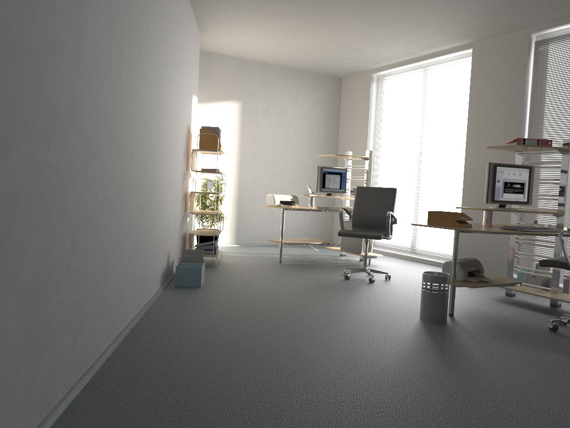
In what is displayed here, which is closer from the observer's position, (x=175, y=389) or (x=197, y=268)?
(x=175, y=389)

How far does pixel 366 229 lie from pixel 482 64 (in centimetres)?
268

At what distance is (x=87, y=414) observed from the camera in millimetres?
2061

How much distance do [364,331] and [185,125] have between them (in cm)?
327

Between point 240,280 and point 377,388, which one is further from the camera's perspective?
point 240,280

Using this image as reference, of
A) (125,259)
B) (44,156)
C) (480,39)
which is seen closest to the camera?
(44,156)

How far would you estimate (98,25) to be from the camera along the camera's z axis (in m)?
2.39

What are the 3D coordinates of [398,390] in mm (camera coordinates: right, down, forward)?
(570, 886, 2483)

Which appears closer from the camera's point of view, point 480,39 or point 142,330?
point 142,330

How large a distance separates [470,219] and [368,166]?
9.46 feet

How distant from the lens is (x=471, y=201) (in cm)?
645

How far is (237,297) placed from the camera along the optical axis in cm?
433

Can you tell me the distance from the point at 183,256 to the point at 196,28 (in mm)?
3034

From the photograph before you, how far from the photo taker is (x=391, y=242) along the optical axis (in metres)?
7.81

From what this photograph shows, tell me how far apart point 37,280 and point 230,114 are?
6.25 metres

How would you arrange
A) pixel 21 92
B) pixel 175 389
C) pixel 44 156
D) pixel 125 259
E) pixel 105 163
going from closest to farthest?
pixel 21 92 < pixel 44 156 < pixel 175 389 < pixel 105 163 < pixel 125 259

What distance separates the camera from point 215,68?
763 centimetres

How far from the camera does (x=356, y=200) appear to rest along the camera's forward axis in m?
5.90

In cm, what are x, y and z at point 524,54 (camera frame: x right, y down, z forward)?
(283, -189, 584)

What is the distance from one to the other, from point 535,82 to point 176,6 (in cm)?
414

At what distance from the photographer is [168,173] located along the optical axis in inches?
182

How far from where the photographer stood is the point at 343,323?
3.68m

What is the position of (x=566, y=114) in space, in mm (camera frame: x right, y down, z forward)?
(3124, -1101, 5470)
